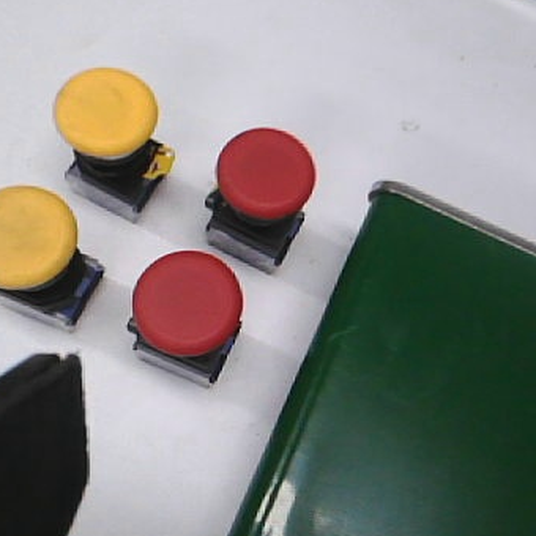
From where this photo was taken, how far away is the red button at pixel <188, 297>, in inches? Estimated at 10.6 inches.
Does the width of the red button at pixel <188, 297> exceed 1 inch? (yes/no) Yes
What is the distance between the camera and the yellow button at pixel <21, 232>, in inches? About 10.5 inches.
